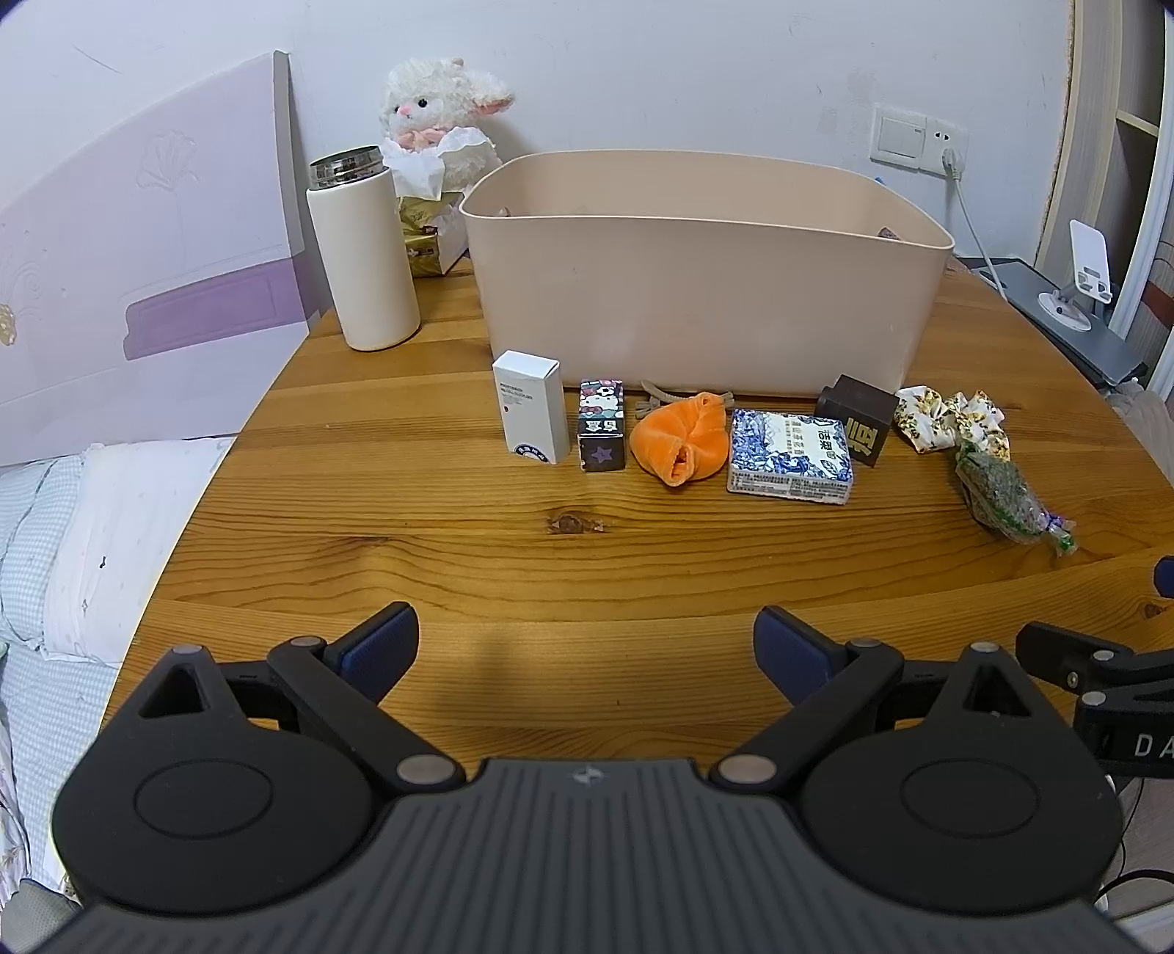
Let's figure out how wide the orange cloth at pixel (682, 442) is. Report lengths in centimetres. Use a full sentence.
A grasp on the orange cloth at pixel (682, 442) requires a jaw opening of about 5.1cm.
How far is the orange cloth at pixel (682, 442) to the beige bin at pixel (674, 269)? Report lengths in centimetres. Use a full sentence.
The direct distance between the orange cloth at pixel (682, 442) and the beige bin at pixel (674, 269) works out to 9.0cm.
